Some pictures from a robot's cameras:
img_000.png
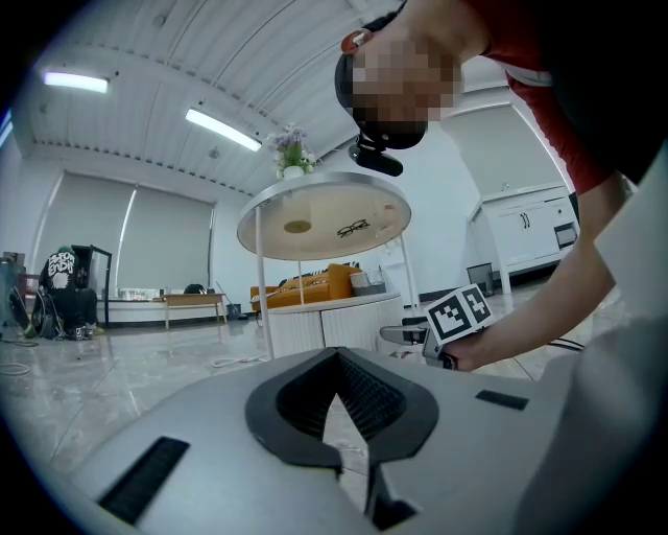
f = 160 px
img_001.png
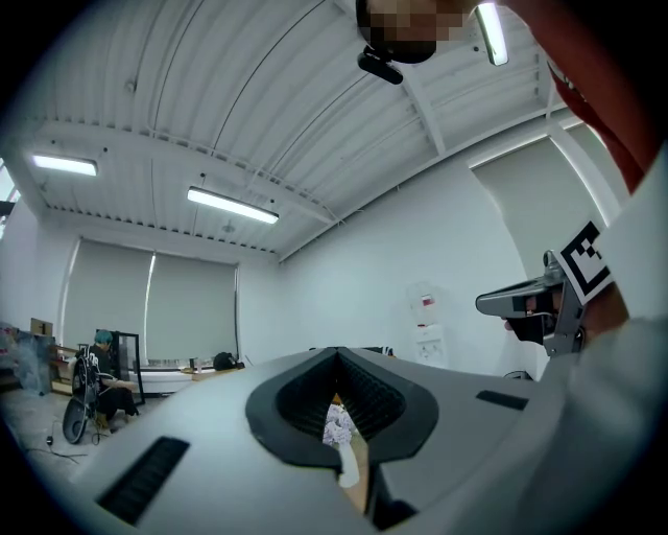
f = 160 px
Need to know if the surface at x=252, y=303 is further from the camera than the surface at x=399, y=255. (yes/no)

Yes

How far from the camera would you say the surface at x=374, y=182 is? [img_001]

The surface at x=374, y=182 sits about 2.17 m away.

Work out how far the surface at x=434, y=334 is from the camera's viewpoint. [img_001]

The depth is 1.30 m.

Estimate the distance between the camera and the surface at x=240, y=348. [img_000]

About 0.73 m.

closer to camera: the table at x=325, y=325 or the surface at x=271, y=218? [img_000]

That's the table at x=325, y=325.

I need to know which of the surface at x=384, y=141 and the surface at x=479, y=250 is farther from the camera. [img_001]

The surface at x=384, y=141 sits farther back.

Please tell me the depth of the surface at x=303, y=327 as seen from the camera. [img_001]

About 3.11 m from the camera.

